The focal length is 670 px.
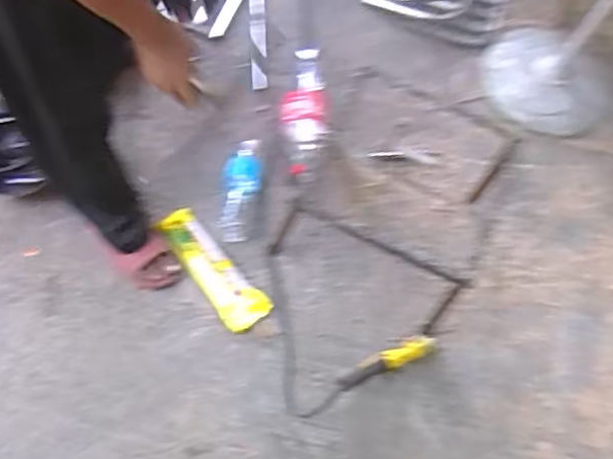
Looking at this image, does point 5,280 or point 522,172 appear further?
point 522,172

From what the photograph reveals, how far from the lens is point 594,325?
5.329 feet

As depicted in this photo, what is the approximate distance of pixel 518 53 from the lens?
189.8cm

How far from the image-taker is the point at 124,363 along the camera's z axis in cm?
143.7

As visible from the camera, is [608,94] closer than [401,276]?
No

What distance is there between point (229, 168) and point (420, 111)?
52.2 centimetres

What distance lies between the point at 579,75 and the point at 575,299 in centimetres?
60.6

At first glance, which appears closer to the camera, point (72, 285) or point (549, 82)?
point (72, 285)

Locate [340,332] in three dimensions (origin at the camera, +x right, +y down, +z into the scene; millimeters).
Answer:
(73, 237, 1526)

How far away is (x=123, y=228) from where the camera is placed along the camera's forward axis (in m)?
1.552

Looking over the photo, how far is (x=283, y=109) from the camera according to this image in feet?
5.402

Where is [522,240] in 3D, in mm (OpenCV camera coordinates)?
(505, 32, 1685)

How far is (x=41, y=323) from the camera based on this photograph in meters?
1.463

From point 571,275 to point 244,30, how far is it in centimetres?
100.7

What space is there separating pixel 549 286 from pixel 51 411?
3.874 feet

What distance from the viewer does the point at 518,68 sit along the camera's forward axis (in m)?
1.832

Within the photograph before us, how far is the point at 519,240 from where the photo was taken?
167.9 centimetres

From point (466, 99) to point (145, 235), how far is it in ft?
3.008

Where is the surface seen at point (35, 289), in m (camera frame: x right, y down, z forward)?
(-0.637, 0.140, 1.489)

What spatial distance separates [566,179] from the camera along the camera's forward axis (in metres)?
1.773

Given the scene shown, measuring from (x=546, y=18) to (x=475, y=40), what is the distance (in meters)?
0.206
